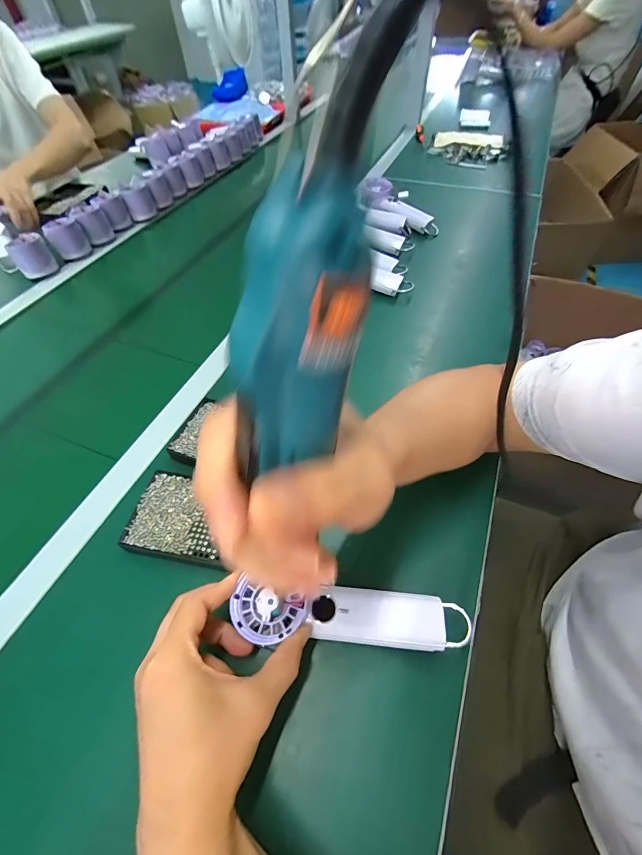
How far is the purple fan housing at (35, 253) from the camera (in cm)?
69.3
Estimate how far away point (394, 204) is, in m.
0.725
